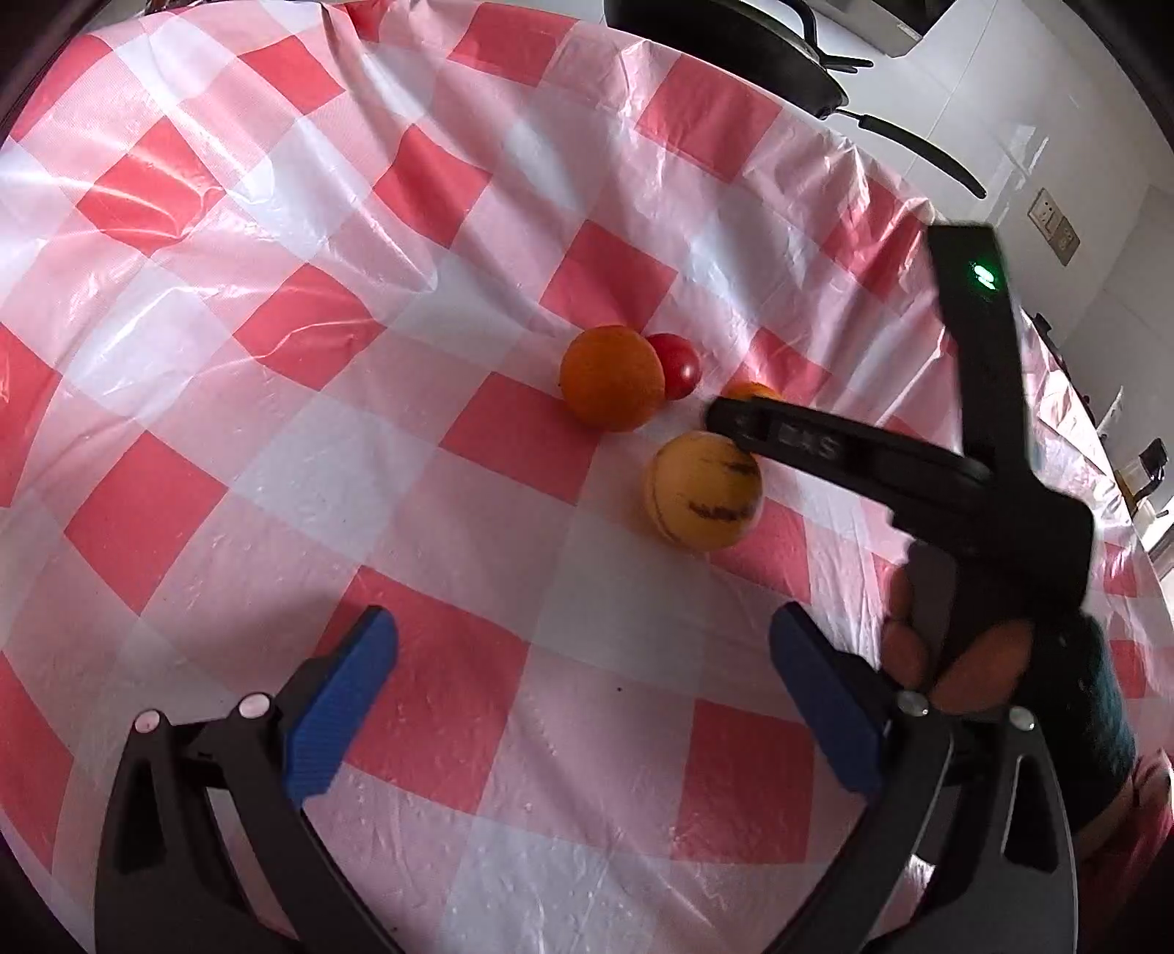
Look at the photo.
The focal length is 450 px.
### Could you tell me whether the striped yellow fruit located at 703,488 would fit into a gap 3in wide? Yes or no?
yes

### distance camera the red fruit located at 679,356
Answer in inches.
8.3

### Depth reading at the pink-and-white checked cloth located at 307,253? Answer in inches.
6.2

